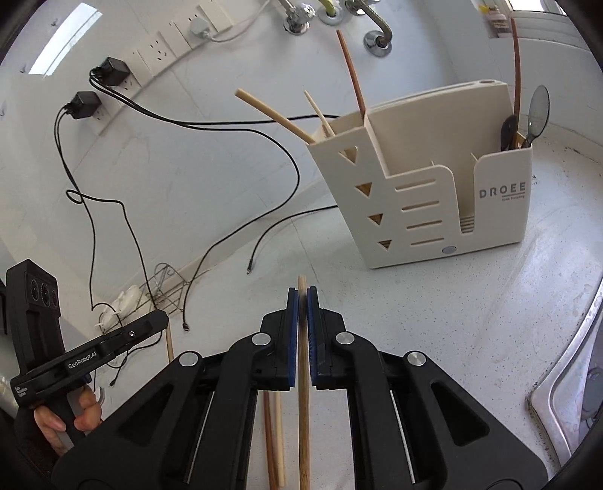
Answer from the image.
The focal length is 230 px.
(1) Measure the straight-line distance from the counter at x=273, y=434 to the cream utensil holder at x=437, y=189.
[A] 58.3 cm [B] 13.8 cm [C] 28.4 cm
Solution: [C] 28.4 cm
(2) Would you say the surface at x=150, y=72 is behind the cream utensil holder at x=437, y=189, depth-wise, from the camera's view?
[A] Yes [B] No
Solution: [A] Yes
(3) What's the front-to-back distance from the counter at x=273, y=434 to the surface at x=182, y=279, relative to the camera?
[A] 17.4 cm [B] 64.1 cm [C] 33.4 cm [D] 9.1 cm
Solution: [C] 33.4 cm
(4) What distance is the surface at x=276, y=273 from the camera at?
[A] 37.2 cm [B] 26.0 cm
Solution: [A] 37.2 cm
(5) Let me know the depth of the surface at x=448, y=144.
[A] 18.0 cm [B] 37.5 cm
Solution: [A] 18.0 cm
